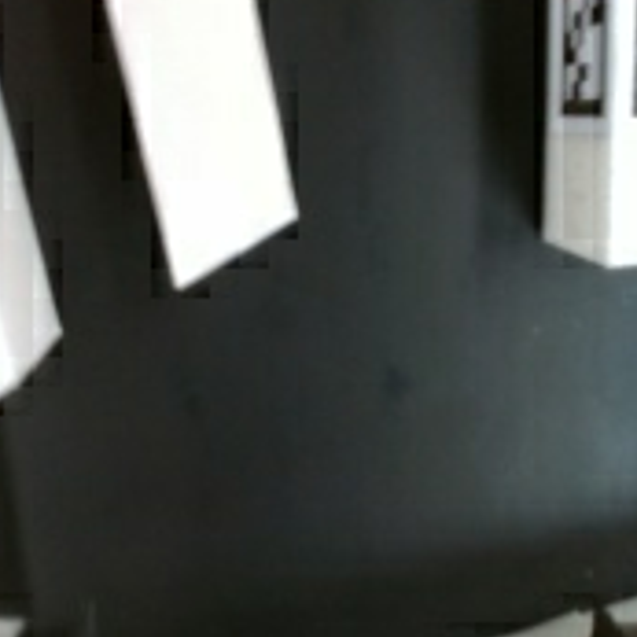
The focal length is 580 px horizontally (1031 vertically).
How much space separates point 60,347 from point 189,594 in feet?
0.184

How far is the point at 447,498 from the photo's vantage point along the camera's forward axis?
181mm

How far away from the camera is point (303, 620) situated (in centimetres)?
18.1

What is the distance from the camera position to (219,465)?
173 millimetres

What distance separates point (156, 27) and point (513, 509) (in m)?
0.131

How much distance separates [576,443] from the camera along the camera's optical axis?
182 millimetres

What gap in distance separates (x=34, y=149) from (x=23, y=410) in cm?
4.2

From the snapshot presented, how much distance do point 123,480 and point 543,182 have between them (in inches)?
5.22

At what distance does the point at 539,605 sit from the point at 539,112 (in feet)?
0.285

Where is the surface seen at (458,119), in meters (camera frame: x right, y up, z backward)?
(0.040, 0.032, -0.168)

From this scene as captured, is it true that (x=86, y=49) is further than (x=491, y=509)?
No

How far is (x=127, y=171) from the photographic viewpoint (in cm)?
16.1

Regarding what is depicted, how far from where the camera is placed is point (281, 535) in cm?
17.7

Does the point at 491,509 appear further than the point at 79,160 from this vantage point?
Yes

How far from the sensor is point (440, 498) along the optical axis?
0.180 m

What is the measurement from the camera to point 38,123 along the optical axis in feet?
0.519

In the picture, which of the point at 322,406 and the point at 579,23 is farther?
the point at 322,406

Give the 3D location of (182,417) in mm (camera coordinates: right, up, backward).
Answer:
(-40, -17, -170)

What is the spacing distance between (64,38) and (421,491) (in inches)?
4.94

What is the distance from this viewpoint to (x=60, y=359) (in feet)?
0.543

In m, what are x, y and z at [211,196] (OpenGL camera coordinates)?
(-0.025, 0.016, -0.135)
